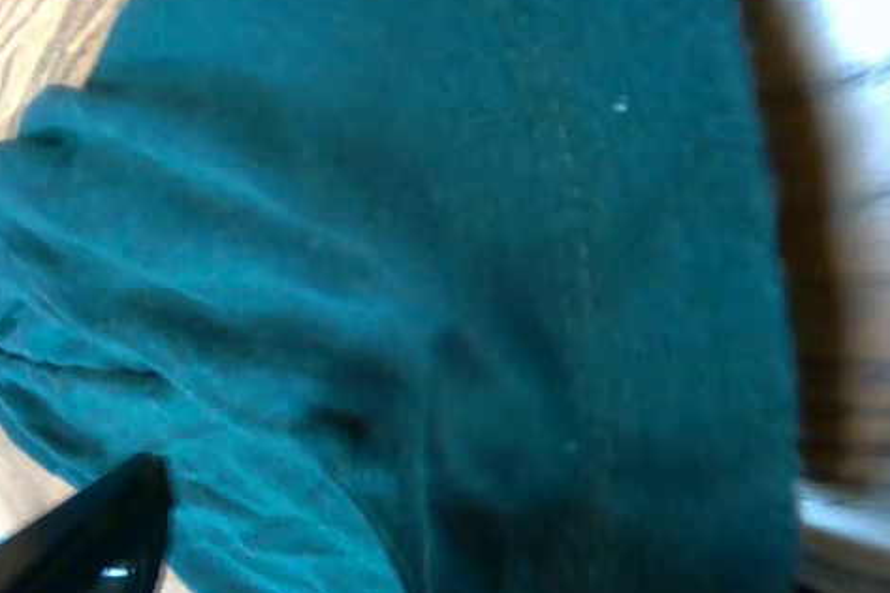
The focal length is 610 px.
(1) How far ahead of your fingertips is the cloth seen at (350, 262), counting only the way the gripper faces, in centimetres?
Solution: Roughly 2.7 cm.
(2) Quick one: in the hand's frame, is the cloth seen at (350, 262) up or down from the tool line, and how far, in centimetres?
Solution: Up 2.6 cm.
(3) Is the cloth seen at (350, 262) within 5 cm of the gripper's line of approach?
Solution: Yes.
